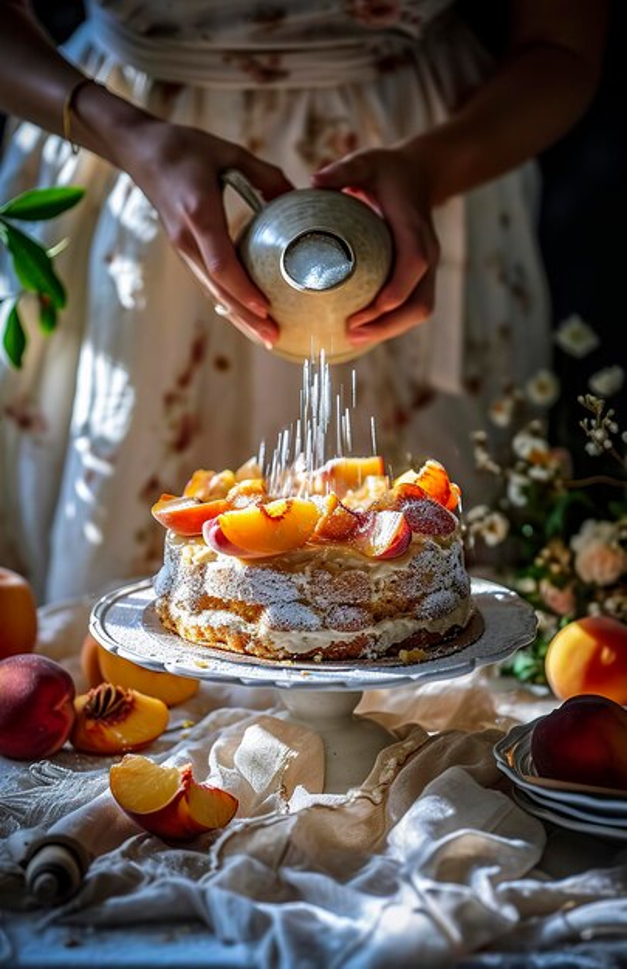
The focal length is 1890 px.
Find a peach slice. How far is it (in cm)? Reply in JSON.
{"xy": [169, 799], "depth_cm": 112.6}
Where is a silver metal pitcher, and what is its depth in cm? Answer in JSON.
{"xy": [313, 263], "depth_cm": 126.2}
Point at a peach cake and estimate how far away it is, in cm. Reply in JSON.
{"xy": [316, 562], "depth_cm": 119.7}
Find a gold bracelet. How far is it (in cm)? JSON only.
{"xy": [70, 109], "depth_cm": 144.6}
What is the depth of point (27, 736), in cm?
126.6
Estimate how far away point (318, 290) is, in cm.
127.3
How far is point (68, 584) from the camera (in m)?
1.715
